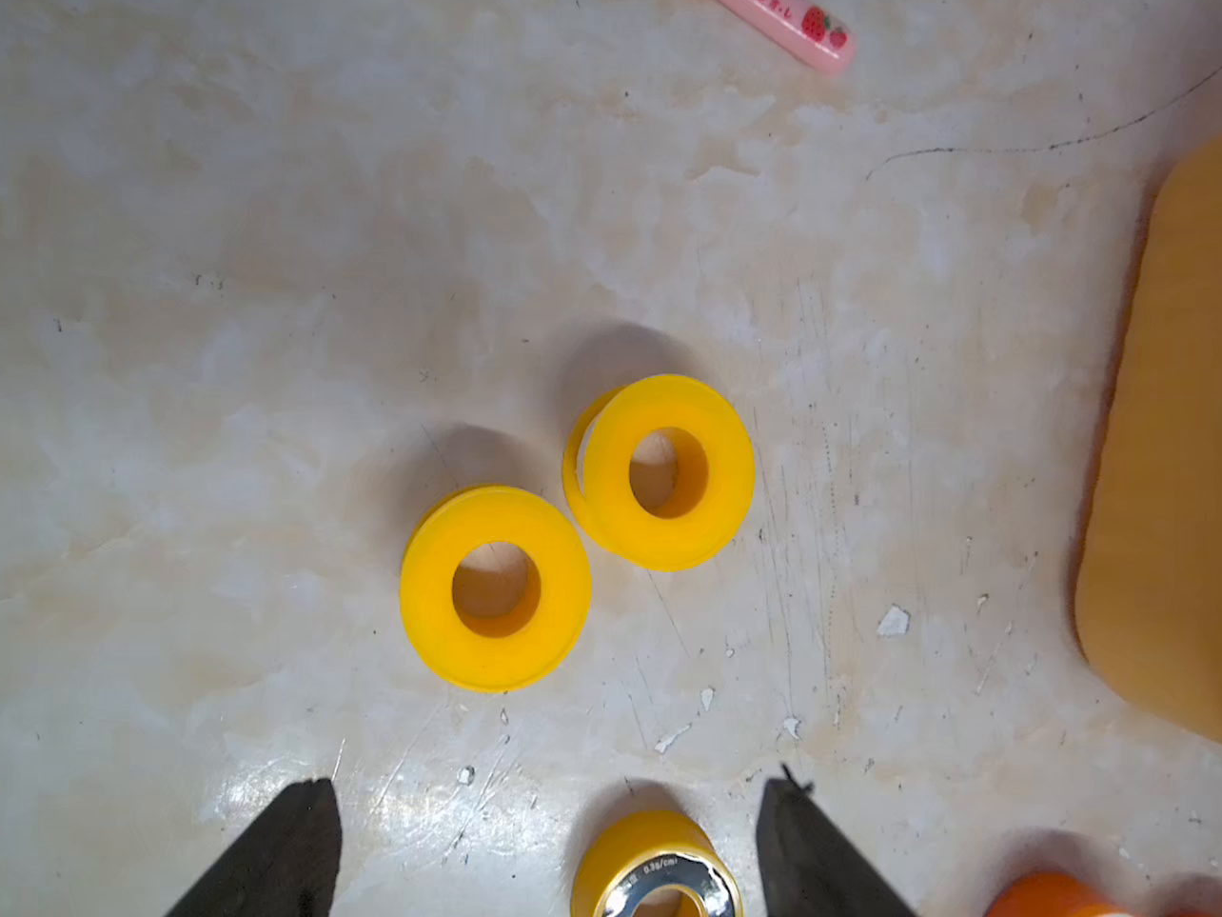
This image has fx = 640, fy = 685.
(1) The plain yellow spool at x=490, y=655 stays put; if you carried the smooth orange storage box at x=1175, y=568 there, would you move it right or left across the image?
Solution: Left.
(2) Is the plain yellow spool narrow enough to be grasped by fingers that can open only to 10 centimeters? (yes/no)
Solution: Yes.
